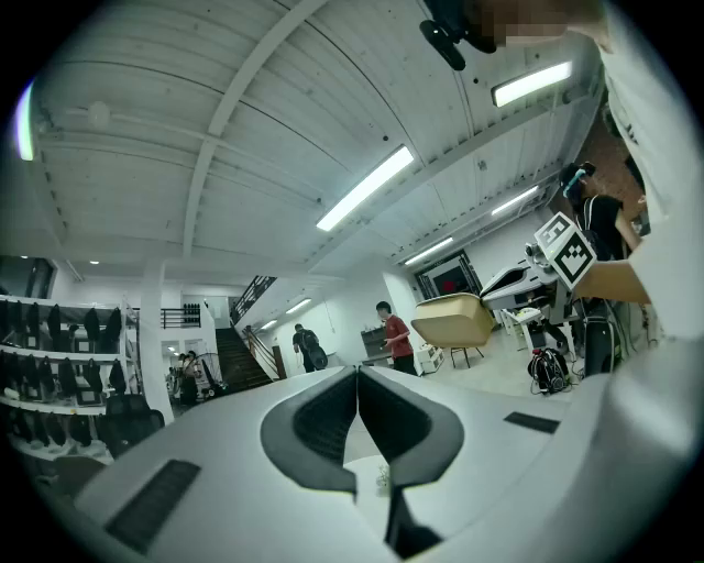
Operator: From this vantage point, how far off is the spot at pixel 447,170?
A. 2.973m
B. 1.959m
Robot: B.
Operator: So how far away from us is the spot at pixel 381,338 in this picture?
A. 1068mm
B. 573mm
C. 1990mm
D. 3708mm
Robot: D.
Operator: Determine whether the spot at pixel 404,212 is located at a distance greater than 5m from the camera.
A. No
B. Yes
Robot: A.
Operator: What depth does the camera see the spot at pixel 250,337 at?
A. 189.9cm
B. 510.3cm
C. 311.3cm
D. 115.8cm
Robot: B.
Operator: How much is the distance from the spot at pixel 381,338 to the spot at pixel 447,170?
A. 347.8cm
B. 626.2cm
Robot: A.
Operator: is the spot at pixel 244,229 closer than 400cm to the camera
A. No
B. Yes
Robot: B.
